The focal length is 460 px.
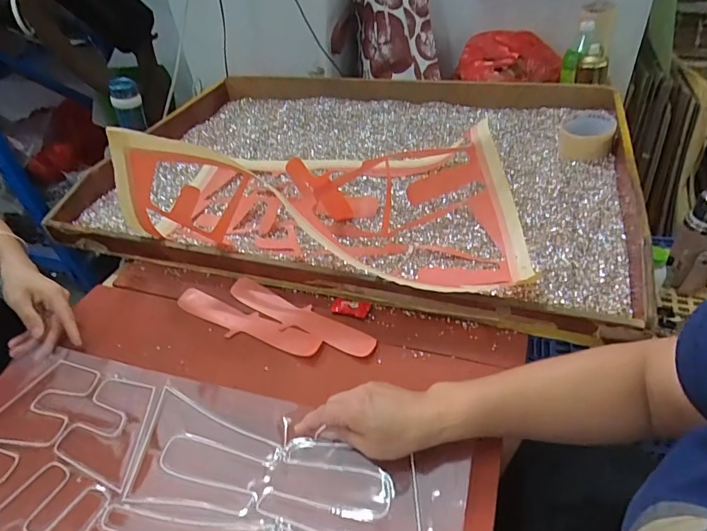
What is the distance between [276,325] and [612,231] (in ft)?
1.575

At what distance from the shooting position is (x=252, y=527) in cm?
41.3

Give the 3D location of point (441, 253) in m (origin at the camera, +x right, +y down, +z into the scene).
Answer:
(0.126, -0.018, 0.659)

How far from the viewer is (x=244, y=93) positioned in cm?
118.7

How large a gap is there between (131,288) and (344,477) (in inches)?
17.19

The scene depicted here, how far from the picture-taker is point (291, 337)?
577 mm

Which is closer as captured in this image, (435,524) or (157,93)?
(435,524)

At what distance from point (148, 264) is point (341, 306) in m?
0.335

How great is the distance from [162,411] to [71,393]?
4.84 inches

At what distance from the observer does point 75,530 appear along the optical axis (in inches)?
16.69

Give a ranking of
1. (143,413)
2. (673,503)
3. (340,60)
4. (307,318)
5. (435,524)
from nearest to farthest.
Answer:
(673,503)
(435,524)
(143,413)
(307,318)
(340,60)

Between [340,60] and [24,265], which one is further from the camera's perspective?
[340,60]

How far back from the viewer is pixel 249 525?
0.415 m

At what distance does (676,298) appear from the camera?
3.027 feet

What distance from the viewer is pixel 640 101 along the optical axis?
1.264 m

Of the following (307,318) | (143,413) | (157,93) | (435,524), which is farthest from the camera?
(157,93)

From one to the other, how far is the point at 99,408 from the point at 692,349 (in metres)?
0.581

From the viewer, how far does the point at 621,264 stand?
58.9 cm

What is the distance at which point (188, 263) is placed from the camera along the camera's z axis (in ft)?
2.282

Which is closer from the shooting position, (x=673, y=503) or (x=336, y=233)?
(x=673, y=503)

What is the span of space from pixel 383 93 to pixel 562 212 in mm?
505

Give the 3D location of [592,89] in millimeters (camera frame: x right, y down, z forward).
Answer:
(472, -347, 905)

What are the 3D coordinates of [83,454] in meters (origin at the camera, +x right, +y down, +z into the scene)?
(-0.286, 0.200, 0.485)
